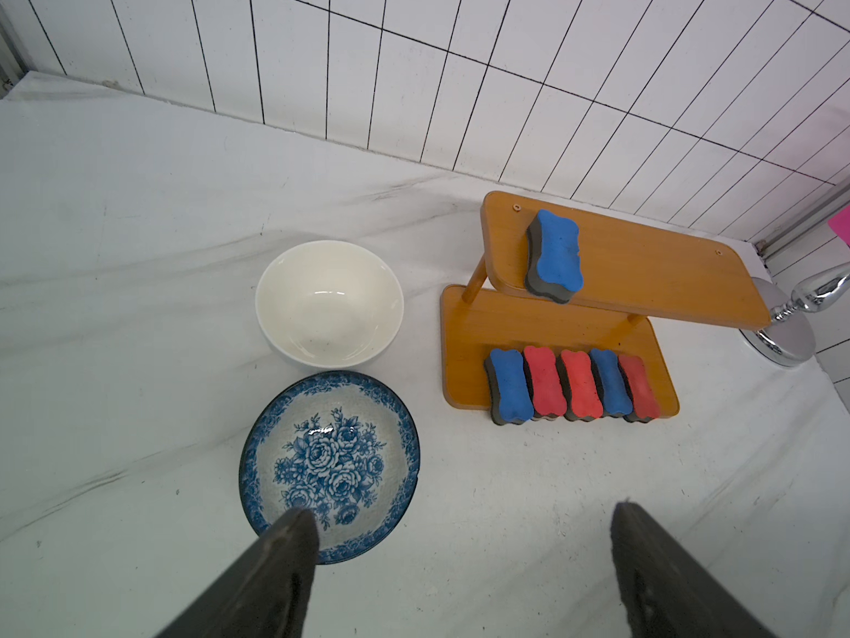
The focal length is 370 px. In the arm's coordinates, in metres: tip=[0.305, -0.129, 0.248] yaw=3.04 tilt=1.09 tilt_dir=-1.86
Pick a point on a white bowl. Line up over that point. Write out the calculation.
White bowl: pixel (327, 289)
Going straight down, the gripper lands at: (358, 552)
Gap right in the picture ~ -0.054 m
Gap up in the picture ~ 0.204 m
Picture right, in the arm's axes = (cos(yaw), sin(yaw)) = (cos(3.04), sin(3.04)) = (-0.995, 0.101)
Picture up, in the arm's axes = (-sin(yaw), cos(yaw)) = (-0.101, -0.995)
Move = gap right * picture right + gap up * picture up = -0.054 * (-0.995, 0.101) + 0.204 * (-0.101, -0.995) = (0.033, -0.208) m
New position = tip + move = (0.305, -0.129) + (0.033, -0.208) = (0.338, -0.337) m
Distance to move = sqrt(0.033**2 + (-0.208)**2) = 0.211 m
Lined up before moving (within 0.02 m)? 0.211 >= 0.02, so no
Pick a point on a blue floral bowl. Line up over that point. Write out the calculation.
Blue floral bowl: pixel (330, 456)
Going straight down, the gripper lands at: (358, 552)
Gap right in the picture ~ -0.025 m
Gap up in the picture ~ 0.063 m
Picture right, in the arm's axes = (cos(yaw), sin(yaw)) = (cos(3.04), sin(3.04)) = (-0.995, 0.101)
Picture up, in the arm's axes = (-sin(yaw), cos(yaw)) = (-0.101, -0.995)
Move = gap right * picture right + gap up * picture up = -0.025 * (-0.995, 0.101) + 0.063 * (-0.101, -0.995) = (0.019, -0.065) m
New position = tip + move = (0.305, -0.129) + (0.019, -0.065) = (0.324, -0.194) m
Distance to move = sqrt(0.019**2 + (-0.065)**2) = 0.068 m
Lined up before moving (within 0.02 m)? 0.068 >= 0.02, so no
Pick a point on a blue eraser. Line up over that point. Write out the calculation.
Blue eraser: pixel (616, 399)
Going straight down, the gripper lands at: (358, 552)
Gap right in the picture ~ 0.249 m
Gap up in the picture ~ 0.132 m
Picture right, in the arm's axes = (cos(yaw), sin(yaw)) = (cos(3.04), sin(3.04)) = (-0.995, 0.101)
Picture up, in the arm's axes = (-sin(yaw), cos(yaw)) = (-0.101, -0.995)
Move = gap right * picture right + gap up * picture up = 0.249 * (-0.995, 0.101) + 0.132 * (-0.101, -0.995) = (-0.261, -0.106) m
New position = tip + move = (0.305, -0.129) + (-0.261, -0.106) = (0.044, -0.235) m
Distance to move = sqrt((-0.261)**2 + (-0.106)**2) = 0.282 m
Lined up before moving (within 0.02 m)? 0.282 >= 0.02, so no
